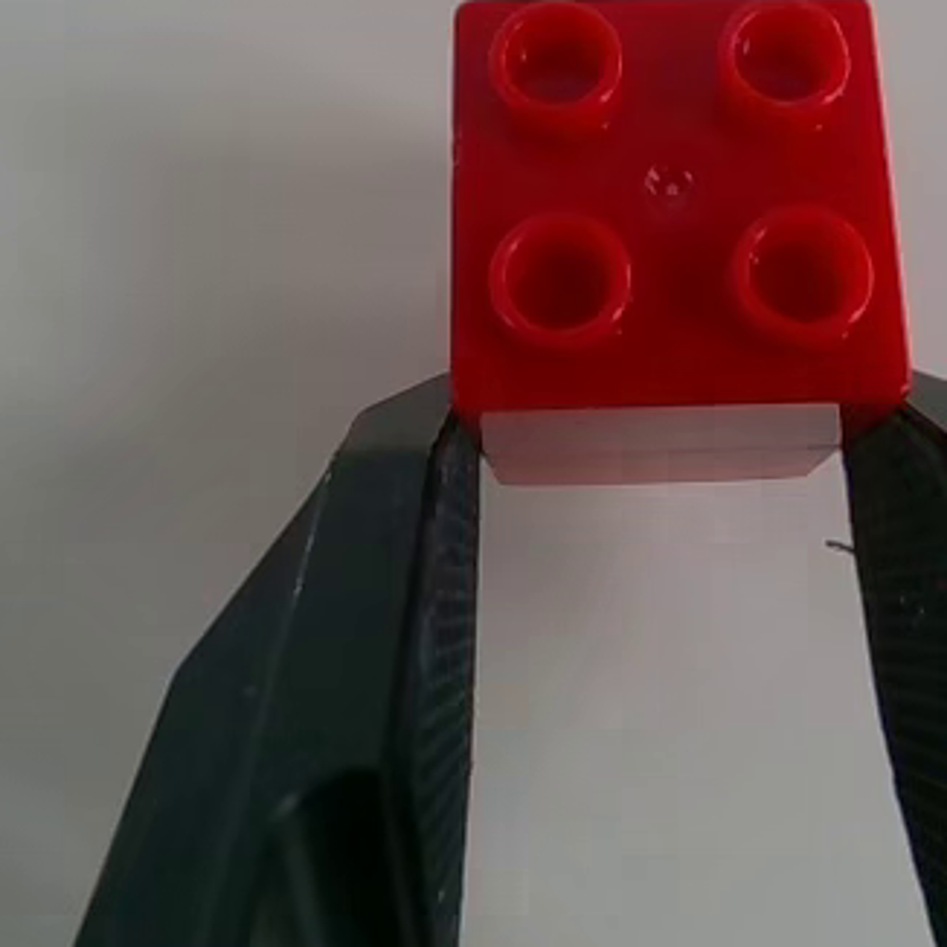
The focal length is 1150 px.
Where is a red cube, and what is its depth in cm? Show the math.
Location: (675, 239)
Edge pixels: (454, 241), (892, 231)
Apparent span = √((892 − 454)² + (241 − 231)²) = 438 px
Physical span ≈ 3.2 cm
Depth = focal length × physical span / apparent span = 1150 × 3.2 / 438 = 8.4 cm
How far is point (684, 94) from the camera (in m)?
0.088
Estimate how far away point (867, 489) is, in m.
0.093
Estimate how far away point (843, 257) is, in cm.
8.2
